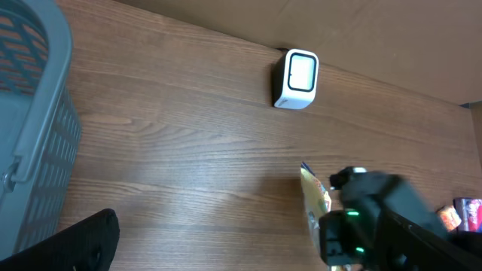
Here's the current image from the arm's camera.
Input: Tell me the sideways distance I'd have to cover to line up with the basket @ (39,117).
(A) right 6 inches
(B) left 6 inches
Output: B
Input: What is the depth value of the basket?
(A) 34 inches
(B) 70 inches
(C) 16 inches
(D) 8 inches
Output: D
